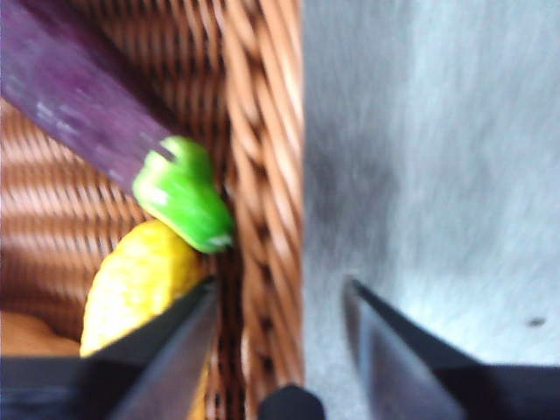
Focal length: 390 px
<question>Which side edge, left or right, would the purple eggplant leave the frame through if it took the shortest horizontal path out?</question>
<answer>left</answer>
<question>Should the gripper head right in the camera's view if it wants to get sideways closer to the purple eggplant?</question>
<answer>no</answer>
